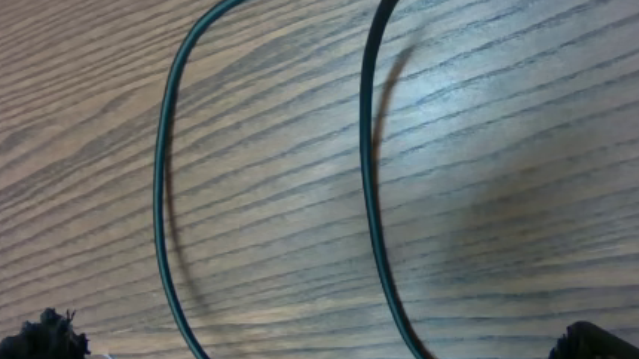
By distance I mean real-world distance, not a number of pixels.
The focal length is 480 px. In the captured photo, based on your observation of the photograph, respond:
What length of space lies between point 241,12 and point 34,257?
0.589ft

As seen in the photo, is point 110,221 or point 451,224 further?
point 110,221

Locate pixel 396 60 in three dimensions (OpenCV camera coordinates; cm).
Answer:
(3.2, -5.0, 19.9)

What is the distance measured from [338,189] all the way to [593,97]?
10.7 centimetres

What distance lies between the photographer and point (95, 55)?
246mm

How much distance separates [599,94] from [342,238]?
0.117 meters

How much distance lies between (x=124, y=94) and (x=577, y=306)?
226 millimetres

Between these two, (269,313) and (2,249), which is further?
(2,249)

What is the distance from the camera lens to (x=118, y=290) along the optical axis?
0.255 metres

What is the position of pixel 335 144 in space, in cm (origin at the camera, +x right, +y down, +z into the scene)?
(0.7, -1.5, 21.1)

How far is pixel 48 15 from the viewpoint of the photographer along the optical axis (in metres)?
0.252

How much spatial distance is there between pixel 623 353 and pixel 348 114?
147 millimetres

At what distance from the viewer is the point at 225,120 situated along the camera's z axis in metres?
0.226

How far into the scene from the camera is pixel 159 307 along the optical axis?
0.248 meters

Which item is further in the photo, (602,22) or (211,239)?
(211,239)

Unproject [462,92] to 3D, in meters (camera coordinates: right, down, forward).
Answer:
(0.058, -0.035, 0.192)

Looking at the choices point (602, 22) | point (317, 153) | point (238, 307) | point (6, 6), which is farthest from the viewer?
point (6, 6)

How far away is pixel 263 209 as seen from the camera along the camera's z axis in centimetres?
22.5

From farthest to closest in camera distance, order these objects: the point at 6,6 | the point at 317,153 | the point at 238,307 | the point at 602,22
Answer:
the point at 6,6 → the point at 238,307 → the point at 317,153 → the point at 602,22

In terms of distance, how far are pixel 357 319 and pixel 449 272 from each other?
0.153ft

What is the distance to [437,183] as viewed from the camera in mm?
199

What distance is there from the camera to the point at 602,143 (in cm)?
17.8

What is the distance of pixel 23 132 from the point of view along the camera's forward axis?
26.5 cm
